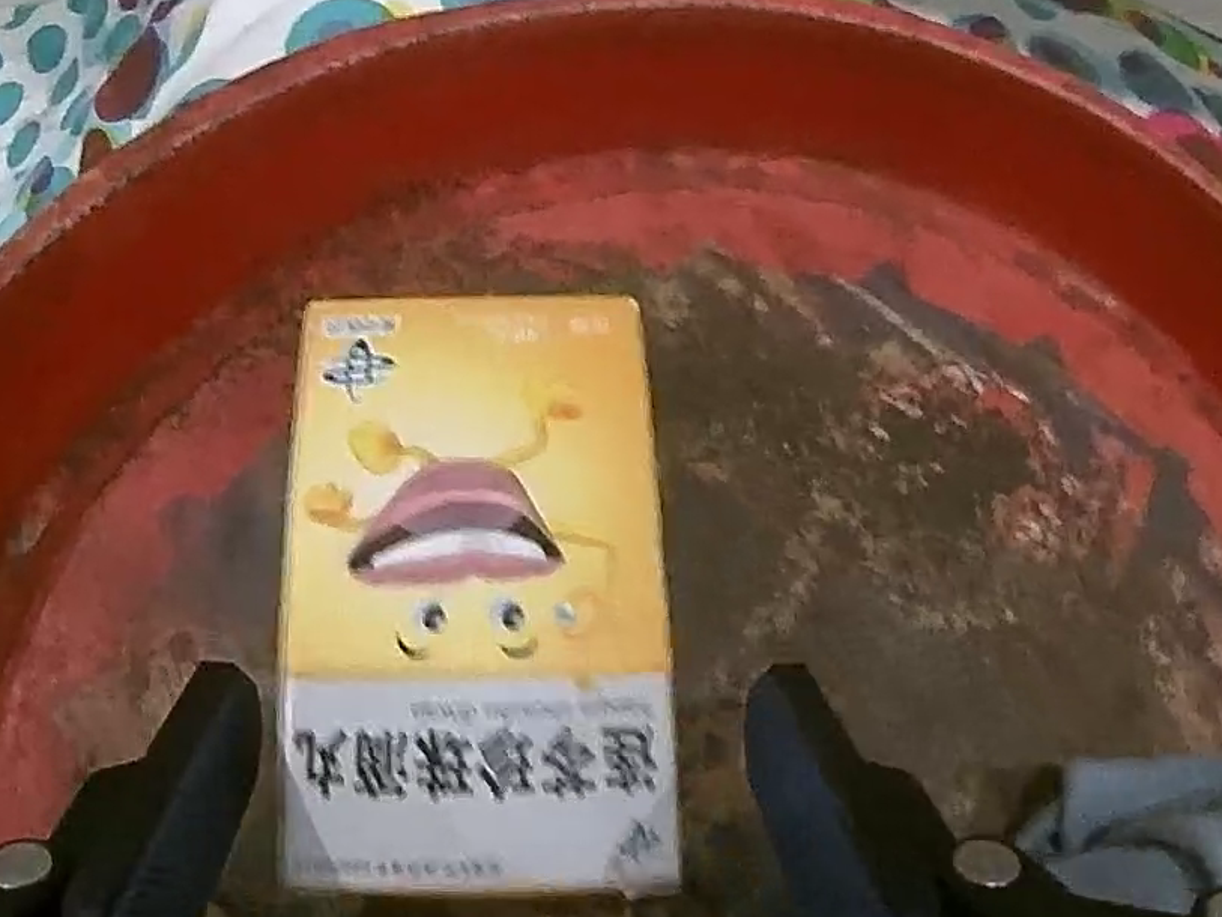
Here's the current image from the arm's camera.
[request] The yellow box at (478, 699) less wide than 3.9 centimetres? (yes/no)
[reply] No
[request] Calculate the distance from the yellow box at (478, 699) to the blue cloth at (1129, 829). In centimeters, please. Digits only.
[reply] 9.8
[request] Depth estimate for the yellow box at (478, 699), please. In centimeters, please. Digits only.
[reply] 11.2
